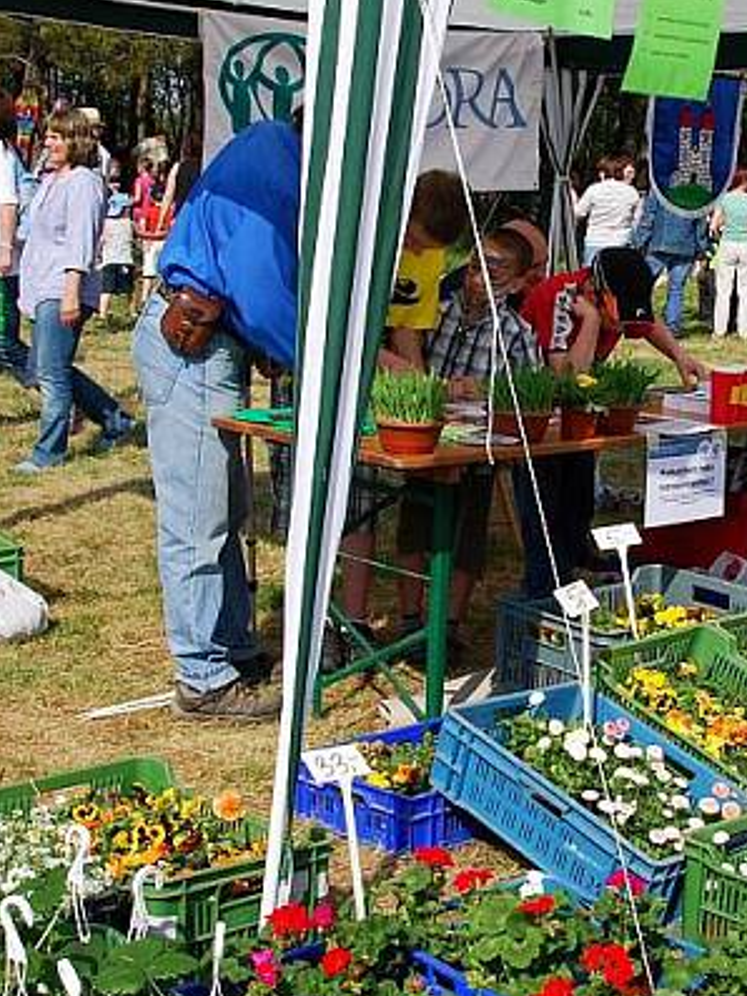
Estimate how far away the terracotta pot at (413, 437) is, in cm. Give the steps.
Opposite edges: (376, 439), (439, 439)
Actual span ≈ 17.1 cm
Apparent span = 439 − 376 = 63 px
Focal length ≈ 1700 px
Depth = focal length × actual span / apparent span = 1700 × 17.1 / 63 = 461.4 cm
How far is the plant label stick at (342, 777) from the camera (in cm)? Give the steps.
Opposite edges: (309, 750), (365, 917)
Actual span ≈ 32.8 cm
Apparent span = √((365 − 309)² + (917 − 750)²) = 176 px
Depth = focal length × actual span / apparent span = 1700 × 32.8 / 176 = 316.8 cm
